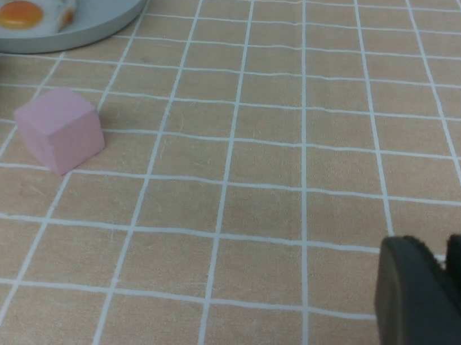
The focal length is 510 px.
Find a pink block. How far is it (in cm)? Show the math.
Position in the image: (57, 119)
Edges: (42, 95), (81, 163)
Span in the image = √((81 - 42)² + (163 - 95)²) = 78 px
Real span ≈ 4.8 cm
Distance = focal length · real span / span in the image = 510 · 4.8 / 78 = 31.4 cm
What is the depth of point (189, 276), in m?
0.27
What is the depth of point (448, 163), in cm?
32.6
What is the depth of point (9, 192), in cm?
30.8
